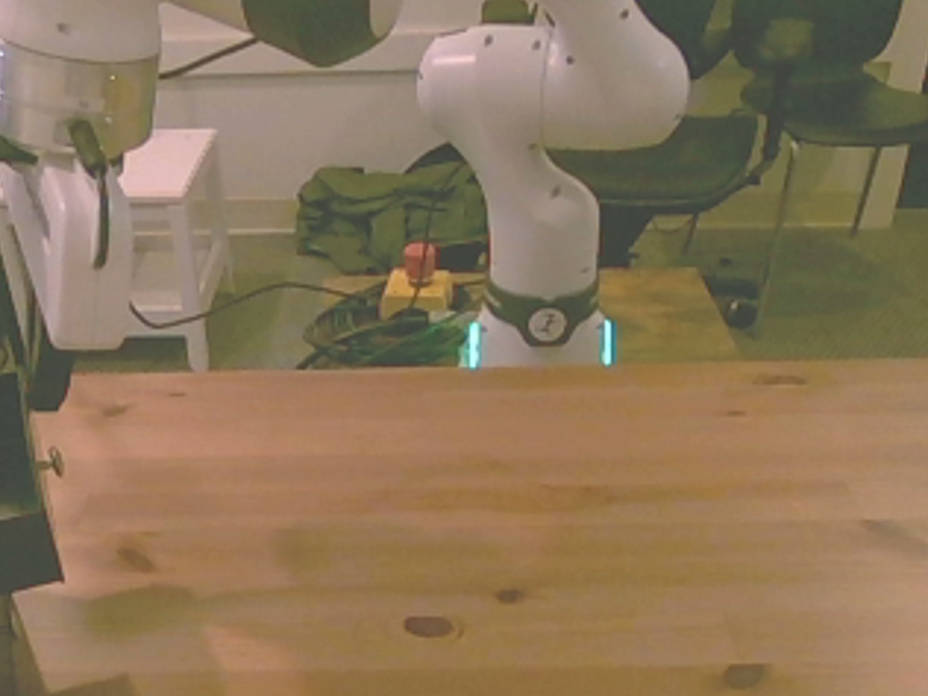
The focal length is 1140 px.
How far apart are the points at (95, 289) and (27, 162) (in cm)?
8.3
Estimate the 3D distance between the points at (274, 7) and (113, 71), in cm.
8.4
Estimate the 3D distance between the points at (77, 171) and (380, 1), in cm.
16.8
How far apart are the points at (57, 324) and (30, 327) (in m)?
0.114
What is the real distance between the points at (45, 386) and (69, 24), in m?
0.219
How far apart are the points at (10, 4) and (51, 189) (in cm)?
8.3
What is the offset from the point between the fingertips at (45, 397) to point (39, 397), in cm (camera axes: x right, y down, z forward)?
0.0, 0.1, -1.1
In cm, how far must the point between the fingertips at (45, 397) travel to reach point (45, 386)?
1.8
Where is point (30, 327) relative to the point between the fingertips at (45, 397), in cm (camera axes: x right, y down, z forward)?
0.2, -3.8, -3.4
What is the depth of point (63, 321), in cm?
53.8
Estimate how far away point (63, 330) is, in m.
0.540
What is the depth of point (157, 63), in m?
0.559
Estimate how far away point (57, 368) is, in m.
0.654
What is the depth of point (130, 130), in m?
0.560
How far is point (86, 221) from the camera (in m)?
0.521
